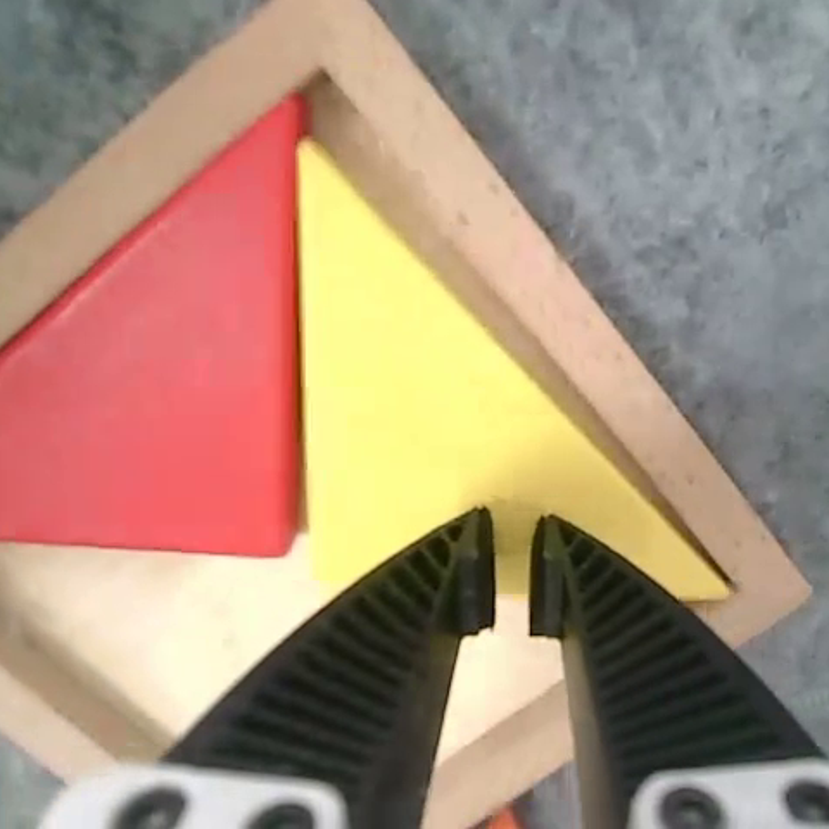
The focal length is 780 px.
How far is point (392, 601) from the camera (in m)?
0.104
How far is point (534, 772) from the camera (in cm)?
14.5
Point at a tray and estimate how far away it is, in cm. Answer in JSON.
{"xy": [565, 329], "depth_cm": 11.9}
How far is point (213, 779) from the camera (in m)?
0.074
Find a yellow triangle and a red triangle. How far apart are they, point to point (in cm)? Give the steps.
Yellow triangle: pixel (420, 380), depth ≈ 12.2 cm
Red triangle: pixel (144, 398), depth ≈ 11.8 cm
Gap across the image ≈ 4.1 cm
Depth gap = 12.2 - 11.8 = 0.4 cm
Distance = √(gap across the image² + depth gap²) = √(4.1² + 0.4²) = 4.1 cm
